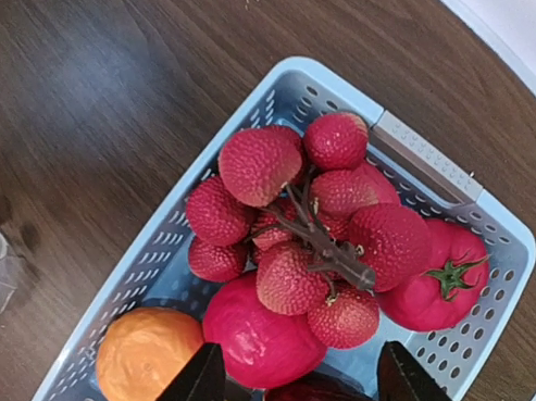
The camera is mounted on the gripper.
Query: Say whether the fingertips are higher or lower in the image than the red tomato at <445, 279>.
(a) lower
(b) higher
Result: (a) lower
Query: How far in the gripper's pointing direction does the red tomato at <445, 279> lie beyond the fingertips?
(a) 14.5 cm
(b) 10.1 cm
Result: (b) 10.1 cm
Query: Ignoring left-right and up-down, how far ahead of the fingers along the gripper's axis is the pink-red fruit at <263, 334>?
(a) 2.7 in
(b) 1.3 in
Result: (a) 2.7 in
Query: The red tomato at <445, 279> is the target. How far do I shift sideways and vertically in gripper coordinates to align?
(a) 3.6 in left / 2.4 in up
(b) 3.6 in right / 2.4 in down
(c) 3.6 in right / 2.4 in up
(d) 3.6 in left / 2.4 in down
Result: (b) 3.6 in right / 2.4 in down
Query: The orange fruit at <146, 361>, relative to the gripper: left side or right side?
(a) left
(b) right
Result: (a) left
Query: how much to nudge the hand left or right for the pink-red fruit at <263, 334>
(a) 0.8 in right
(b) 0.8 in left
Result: (b) 0.8 in left
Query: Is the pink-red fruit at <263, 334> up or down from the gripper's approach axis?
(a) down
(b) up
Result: (a) down
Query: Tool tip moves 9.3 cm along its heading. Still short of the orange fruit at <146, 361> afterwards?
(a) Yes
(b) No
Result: (b) No
